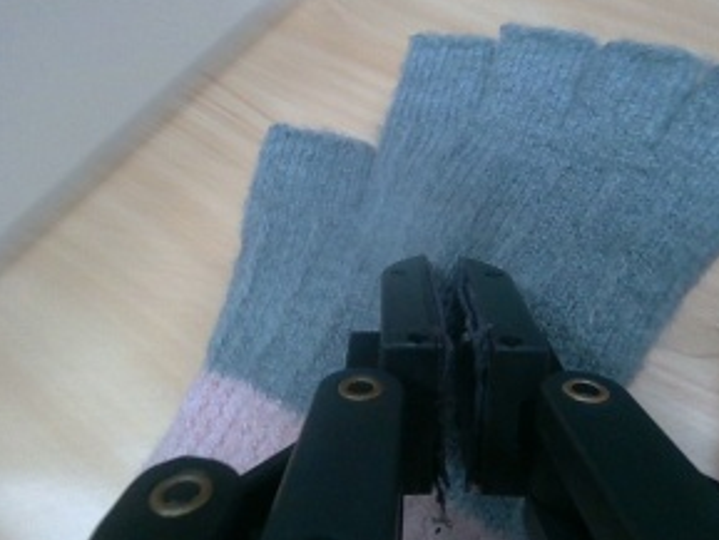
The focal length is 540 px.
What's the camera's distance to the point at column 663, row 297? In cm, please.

around 11.9 cm

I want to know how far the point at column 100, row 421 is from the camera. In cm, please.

around 18.1 cm

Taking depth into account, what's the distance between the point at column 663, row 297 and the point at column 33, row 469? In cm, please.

around 19.2 cm

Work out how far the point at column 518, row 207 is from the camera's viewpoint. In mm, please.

around 140 mm

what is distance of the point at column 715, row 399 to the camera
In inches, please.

around 6.2 in

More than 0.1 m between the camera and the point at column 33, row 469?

yep

